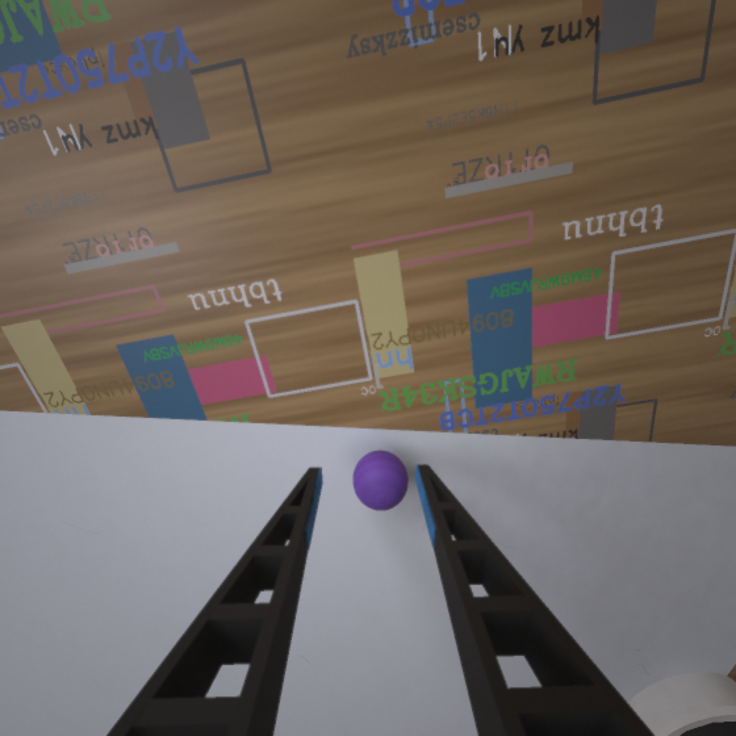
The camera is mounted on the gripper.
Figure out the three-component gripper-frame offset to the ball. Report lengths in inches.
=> The gripper-frame move from the fingertips to the ball is 0.2 inches right, 0.1 inches down and 0.0 inches back.
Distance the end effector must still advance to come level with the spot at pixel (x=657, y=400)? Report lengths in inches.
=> The spot at pixel (x=657, y=400) lies ahead of the gripper tips, along the gripper axis, by 0.9 inches.
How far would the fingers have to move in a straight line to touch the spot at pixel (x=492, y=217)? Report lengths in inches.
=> The spot at pixel (x=492, y=217) sits 4.8 inches from the gripper's fingertips.
